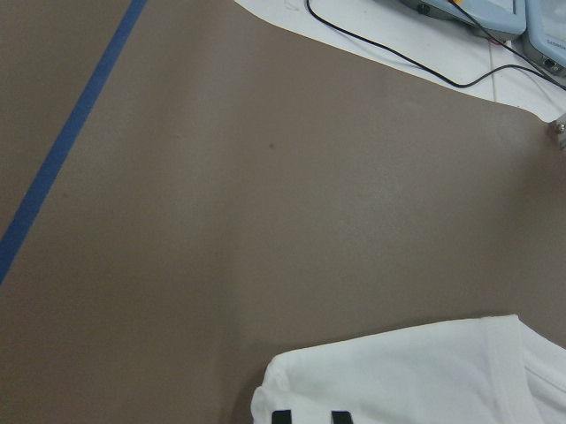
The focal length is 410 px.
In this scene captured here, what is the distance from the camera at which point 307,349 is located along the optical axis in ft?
0.750

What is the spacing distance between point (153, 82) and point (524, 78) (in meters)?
0.532

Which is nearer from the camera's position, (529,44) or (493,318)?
(493,318)

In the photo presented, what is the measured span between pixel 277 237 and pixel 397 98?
0.548 ft

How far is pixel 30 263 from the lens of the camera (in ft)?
0.692

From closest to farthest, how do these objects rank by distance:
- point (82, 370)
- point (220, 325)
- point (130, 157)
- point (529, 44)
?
point (82, 370) < point (220, 325) < point (130, 157) < point (529, 44)

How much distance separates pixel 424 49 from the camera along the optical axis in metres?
0.545

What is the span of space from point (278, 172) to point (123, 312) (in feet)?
0.419

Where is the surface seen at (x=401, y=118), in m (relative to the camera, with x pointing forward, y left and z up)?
(0.327, -0.094, 0.076)

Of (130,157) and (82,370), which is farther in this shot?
(130,157)

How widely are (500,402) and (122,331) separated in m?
0.224

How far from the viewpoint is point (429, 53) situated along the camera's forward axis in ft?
1.786

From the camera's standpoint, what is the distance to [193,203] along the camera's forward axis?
24.9cm

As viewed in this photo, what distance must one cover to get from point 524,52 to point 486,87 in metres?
0.113

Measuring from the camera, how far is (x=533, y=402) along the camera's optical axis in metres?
0.255

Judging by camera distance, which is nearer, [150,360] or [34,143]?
[150,360]

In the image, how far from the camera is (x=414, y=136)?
32.2 centimetres

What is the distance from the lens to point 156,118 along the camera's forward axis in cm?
26.7

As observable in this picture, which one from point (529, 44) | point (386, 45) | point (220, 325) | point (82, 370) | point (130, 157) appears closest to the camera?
point (82, 370)

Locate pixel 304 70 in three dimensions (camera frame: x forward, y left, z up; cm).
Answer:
(32.1, -1.7, 11.3)

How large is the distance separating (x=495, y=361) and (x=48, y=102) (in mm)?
321

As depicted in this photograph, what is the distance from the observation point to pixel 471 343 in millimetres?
259

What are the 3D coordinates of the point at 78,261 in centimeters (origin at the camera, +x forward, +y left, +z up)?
(21.8, 10.9, -2.5)
